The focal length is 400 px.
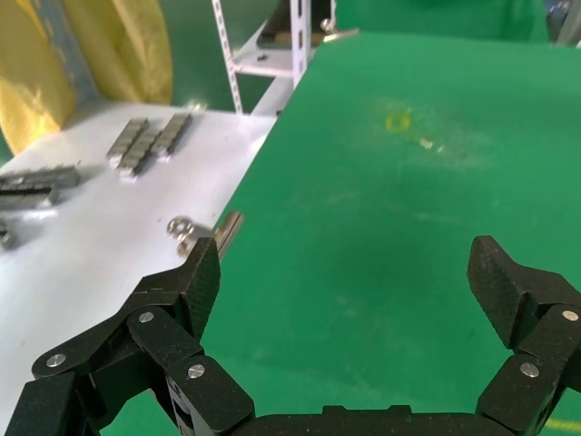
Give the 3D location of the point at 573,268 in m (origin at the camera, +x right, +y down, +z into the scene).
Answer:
(0.259, 0.046, 0.343)

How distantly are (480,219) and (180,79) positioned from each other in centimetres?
226.8

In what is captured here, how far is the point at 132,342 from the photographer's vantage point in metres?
0.106

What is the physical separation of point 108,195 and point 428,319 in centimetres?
51.3

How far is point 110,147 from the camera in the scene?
0.718 meters

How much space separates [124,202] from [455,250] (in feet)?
1.573

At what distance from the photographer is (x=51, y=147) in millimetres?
730

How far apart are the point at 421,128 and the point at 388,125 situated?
44 millimetres

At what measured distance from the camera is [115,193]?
2.057 feet

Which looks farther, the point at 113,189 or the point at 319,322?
the point at 113,189

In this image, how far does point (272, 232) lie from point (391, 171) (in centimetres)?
16.1

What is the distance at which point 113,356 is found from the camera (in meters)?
0.102

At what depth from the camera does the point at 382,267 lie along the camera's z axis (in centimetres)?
35.7

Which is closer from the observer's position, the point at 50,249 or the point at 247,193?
the point at 247,193

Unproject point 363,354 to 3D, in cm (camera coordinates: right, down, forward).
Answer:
(5.6, 10.5, 29.9)

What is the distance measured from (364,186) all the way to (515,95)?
1.002ft

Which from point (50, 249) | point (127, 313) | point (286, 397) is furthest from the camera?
point (50, 249)

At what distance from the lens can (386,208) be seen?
41.0 centimetres

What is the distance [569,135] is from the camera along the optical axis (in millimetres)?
481

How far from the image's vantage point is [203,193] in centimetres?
61.5

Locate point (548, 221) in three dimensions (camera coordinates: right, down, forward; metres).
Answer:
(0.264, 0.003, 0.385)

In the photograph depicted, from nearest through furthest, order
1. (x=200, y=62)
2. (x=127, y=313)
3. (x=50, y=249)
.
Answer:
1. (x=127, y=313)
2. (x=50, y=249)
3. (x=200, y=62)

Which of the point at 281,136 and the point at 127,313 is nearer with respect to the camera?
the point at 127,313
